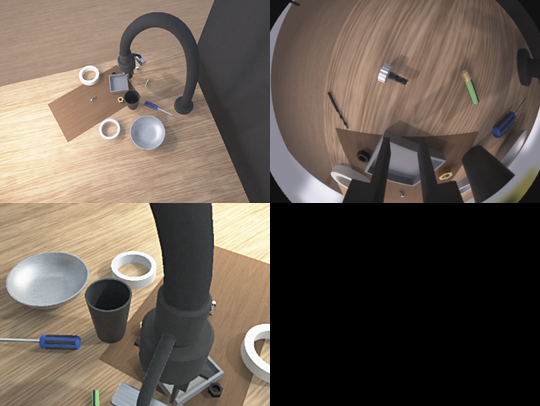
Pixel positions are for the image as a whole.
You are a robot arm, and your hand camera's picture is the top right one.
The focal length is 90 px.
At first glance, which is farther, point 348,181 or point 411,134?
point 348,181

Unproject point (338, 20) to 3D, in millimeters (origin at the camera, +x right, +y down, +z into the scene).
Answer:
(-699, -845, 538)

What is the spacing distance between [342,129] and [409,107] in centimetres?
10.7

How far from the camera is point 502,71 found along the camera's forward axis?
91 millimetres

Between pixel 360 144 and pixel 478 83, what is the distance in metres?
0.188

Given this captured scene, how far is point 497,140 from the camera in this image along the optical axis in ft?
0.424

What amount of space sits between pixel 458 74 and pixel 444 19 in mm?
72

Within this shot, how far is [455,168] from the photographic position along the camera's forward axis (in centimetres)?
14.1

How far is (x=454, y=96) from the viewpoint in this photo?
4.06 inches

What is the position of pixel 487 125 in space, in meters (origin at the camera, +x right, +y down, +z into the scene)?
(0.145, 0.042, 0.116)

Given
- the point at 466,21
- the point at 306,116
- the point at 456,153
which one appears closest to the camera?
the point at 466,21

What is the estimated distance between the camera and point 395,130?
4.53 inches

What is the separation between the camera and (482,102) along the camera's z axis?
10.5cm

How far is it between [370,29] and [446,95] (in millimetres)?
119

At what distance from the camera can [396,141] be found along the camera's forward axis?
103mm

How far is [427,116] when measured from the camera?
0.110 metres

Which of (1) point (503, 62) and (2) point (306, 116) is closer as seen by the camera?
(1) point (503, 62)
